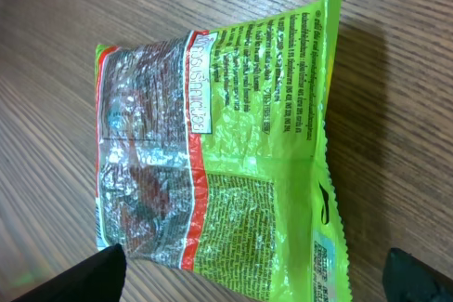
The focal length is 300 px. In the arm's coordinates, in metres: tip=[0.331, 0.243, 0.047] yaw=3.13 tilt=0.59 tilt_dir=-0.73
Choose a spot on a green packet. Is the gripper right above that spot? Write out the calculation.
Green packet: at (216, 206)
Spot straight below the gripper: (293, 229)
Error right in the image ~ -0.037 m
Error up in the image ~ 0.007 m
Image right, in the arm's axes = (cos(yaw), sin(yaw)) = (cos(3.13), sin(3.13)) = (-1.000, 0.012)
Image up, in the arm's axes = (-sin(yaw), cos(yaw)) = (-0.012, -1.000)
Move = error right * image right + error up * image up = -0.037 * (-1.000, 0.012) + 0.007 * (-0.012, -1.000) = (0.037, -0.007) m
Goal = tip + move = (0.331, 0.243) + (0.037, -0.007) = (0.368, 0.236) m
Length of the move = sqrt(0.037**2 + (-0.007)**2) = 0.038 m
Lined up (within 0.02 m)? 0.038 >= 0.02, so no
